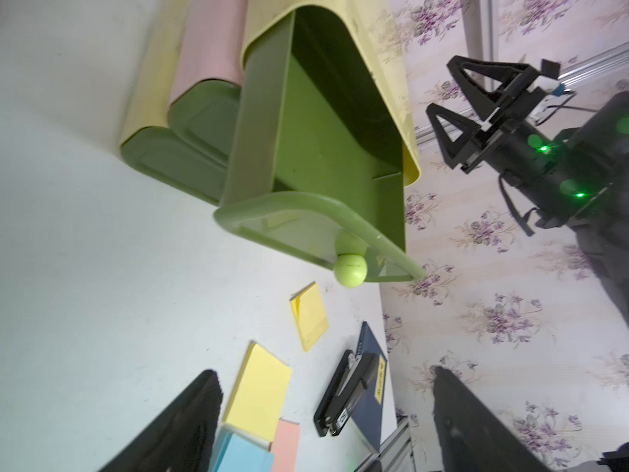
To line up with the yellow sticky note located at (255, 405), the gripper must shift left.
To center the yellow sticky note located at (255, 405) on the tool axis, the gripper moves 3 in left and 8 in down.
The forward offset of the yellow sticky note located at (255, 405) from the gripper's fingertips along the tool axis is 5 in.
